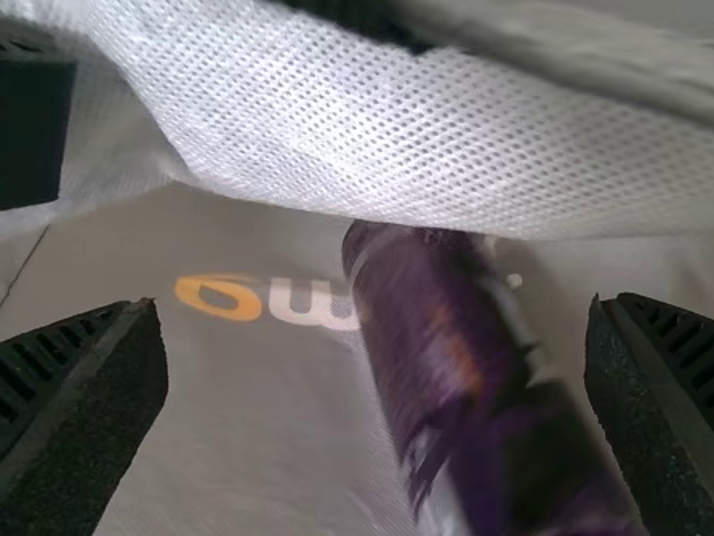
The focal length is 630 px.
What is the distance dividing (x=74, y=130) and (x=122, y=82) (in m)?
0.011

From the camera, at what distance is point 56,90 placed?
0.298ft

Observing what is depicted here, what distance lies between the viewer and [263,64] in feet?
0.279

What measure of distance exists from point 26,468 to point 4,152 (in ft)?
0.139

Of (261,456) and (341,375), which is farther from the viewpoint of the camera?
(341,375)

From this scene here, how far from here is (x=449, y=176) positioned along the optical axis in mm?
86

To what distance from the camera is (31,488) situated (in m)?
0.076

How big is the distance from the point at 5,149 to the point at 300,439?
149mm

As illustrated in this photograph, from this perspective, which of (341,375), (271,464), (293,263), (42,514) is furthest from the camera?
(293,263)

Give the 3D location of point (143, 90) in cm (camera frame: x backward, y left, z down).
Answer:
(-9.8, 3.2, -2.7)

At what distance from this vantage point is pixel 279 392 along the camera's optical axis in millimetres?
232

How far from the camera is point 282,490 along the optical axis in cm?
19.9

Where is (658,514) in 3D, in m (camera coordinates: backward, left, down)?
(-0.080, -0.041, 0.033)

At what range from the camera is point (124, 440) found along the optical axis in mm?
103

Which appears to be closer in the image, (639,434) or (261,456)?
(639,434)

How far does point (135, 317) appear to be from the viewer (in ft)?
0.358

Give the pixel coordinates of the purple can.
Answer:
(468, 421)

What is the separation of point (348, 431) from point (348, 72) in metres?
0.162
